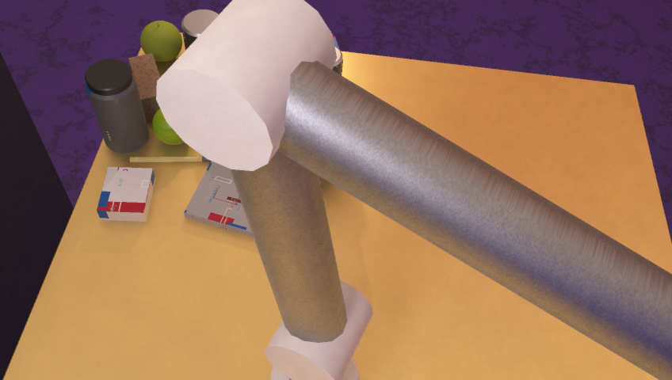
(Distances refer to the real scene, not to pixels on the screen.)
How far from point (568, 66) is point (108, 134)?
1.98 m

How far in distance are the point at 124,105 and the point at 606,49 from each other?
2168 mm

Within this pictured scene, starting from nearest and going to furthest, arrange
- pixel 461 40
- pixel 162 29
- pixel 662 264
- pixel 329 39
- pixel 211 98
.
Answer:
pixel 211 98 < pixel 329 39 < pixel 662 264 < pixel 162 29 < pixel 461 40

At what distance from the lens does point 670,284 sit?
1.440 ft

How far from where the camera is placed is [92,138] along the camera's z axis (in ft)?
7.15

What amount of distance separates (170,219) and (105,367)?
9.77 inches

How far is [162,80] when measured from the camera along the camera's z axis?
42.4 cm

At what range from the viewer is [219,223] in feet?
3.34

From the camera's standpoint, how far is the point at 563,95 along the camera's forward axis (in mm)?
1248

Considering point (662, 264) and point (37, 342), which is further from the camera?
point (662, 264)

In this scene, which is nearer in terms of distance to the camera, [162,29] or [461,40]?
[162,29]

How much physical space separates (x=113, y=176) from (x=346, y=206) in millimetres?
375

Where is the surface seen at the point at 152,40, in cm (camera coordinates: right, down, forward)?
(-33.3, -27.1, 118.2)

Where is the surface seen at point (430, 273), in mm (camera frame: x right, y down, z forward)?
(145, 128, 1001)

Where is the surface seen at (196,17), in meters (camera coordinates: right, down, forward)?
(-0.246, -0.306, 1.152)

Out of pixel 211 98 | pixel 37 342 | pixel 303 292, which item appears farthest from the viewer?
pixel 37 342

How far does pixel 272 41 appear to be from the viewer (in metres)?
0.43

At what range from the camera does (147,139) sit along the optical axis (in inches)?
43.67

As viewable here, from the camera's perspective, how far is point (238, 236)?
102.0 cm

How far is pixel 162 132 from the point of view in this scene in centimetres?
107.6

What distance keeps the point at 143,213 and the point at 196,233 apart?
85 millimetres

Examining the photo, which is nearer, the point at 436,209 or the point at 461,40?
the point at 436,209

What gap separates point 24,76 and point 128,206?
1.60 meters
